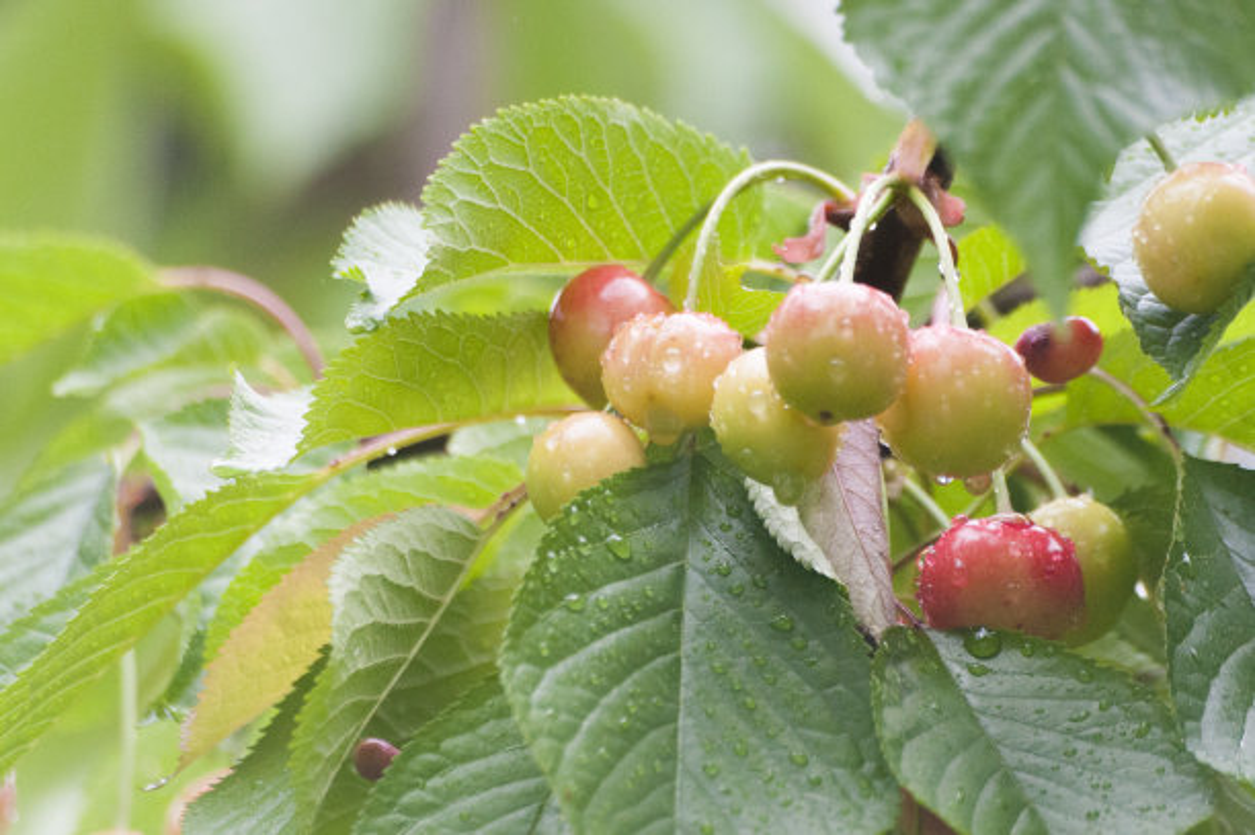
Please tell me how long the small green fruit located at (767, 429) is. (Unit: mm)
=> 17 mm
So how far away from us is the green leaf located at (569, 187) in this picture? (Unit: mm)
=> 287 mm
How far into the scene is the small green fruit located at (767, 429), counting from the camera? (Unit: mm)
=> 232 mm
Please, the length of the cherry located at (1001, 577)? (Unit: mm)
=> 21 mm
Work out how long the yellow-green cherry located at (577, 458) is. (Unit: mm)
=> 15 mm
